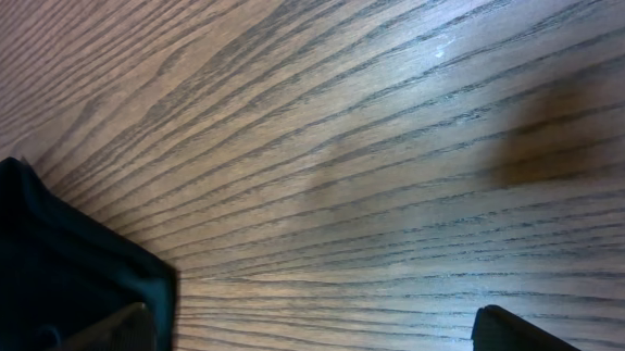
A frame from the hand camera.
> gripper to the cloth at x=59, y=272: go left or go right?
Left.
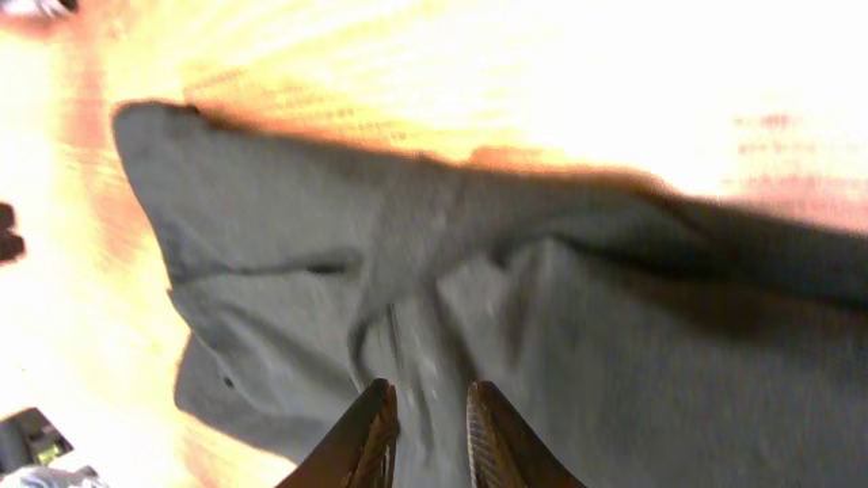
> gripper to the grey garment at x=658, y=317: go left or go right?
Right.
